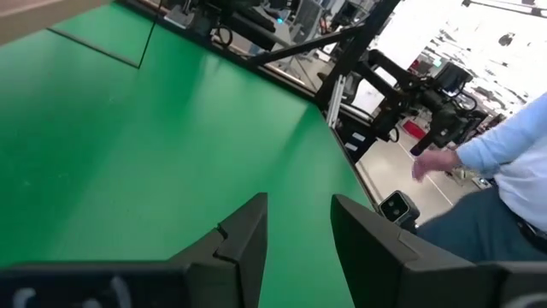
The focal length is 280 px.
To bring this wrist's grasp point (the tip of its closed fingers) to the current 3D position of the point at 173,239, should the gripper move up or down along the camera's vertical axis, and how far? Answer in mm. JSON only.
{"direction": "down", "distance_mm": 53}

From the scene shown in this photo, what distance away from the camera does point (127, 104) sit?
351 mm

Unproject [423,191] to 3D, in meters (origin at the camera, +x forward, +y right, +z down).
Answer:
(3.201, 1.718, 0.401)

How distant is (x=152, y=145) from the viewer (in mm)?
319

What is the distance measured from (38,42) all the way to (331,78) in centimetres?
61.6

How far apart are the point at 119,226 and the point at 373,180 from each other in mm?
2743

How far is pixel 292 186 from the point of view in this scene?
0.405 meters

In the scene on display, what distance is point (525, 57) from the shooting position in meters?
4.050

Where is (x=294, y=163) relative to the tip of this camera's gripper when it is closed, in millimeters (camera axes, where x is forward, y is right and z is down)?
(350, 21, -7)

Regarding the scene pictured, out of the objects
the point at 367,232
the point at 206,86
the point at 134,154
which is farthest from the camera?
the point at 206,86

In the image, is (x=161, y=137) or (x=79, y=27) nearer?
(x=161, y=137)

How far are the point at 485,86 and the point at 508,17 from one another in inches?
40.47

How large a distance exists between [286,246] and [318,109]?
20.57 inches

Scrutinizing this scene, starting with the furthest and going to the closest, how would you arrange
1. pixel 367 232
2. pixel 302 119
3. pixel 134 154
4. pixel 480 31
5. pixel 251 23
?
pixel 480 31 → pixel 251 23 → pixel 302 119 → pixel 134 154 → pixel 367 232

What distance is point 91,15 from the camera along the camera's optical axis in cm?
48.5

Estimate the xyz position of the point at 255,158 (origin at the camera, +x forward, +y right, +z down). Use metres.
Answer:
(0.415, -0.030, 0.003)

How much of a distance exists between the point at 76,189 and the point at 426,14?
4.621 m

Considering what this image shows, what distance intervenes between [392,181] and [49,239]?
3113mm

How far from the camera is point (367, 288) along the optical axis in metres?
0.074

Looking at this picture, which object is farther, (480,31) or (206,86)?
(480,31)

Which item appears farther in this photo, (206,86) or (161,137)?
(206,86)

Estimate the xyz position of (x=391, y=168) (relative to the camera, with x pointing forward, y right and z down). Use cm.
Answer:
(325.8, 136.9, 13.4)

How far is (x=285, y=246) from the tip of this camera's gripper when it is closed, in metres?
0.210

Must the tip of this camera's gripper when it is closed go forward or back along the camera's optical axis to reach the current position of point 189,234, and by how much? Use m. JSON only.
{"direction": "forward", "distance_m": 0.143}

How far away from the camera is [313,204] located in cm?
39.6

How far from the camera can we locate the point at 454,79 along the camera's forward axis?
0.704m

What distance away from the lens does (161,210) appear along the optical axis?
0.258 meters
